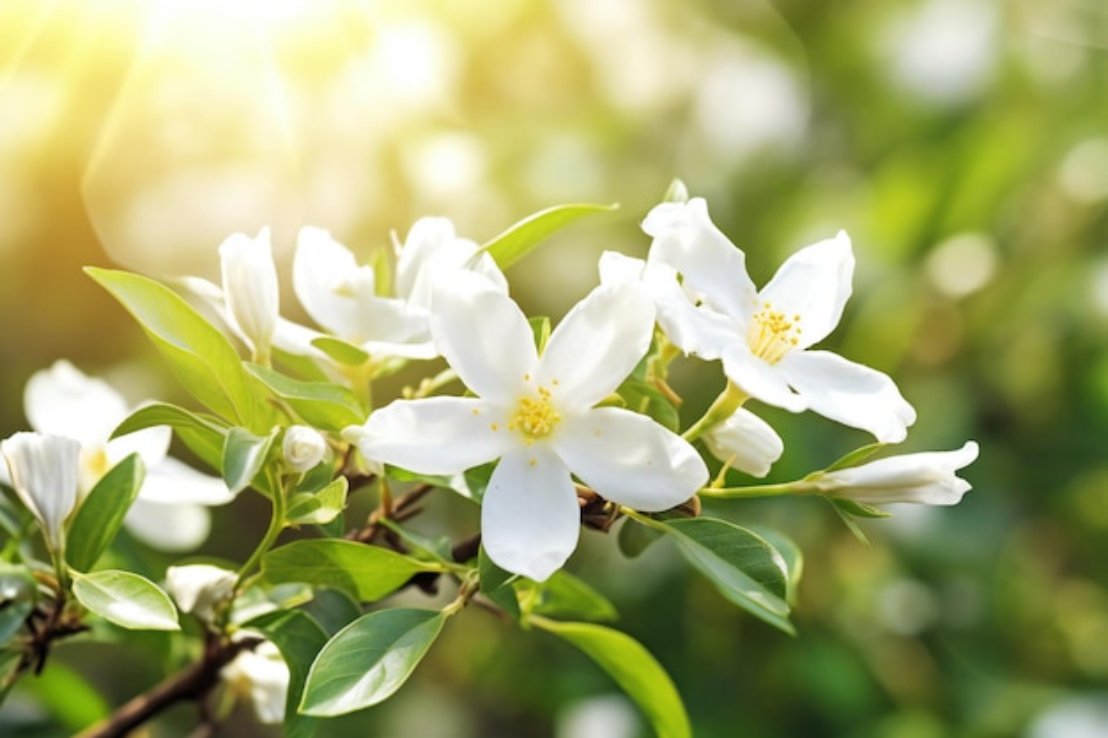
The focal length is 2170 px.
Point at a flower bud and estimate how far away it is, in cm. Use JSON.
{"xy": [901, 478], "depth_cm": 27.2}
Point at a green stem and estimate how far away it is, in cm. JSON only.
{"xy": [269, 533], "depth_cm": 27.7}
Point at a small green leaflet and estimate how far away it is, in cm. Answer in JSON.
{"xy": [342, 567], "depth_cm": 28.2}
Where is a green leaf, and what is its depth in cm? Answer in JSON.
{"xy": [190, 347], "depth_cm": 28.1}
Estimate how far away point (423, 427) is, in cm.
26.7
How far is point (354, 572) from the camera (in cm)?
28.4
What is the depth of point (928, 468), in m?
0.27
